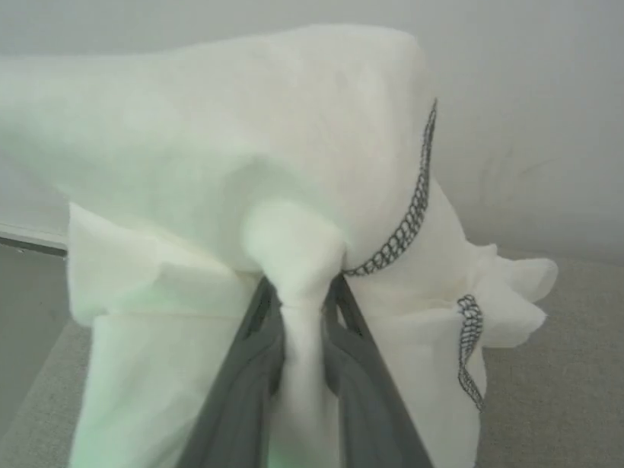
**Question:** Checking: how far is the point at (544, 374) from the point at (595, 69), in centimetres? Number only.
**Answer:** 20.0

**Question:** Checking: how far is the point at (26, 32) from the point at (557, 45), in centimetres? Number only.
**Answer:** 45.6

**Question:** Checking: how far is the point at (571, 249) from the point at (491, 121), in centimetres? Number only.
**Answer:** 18.4

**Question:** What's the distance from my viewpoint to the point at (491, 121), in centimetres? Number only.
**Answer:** 28.7

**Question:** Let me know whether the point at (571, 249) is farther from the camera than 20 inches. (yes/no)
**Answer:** no

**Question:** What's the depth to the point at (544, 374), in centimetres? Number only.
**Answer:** 23.1

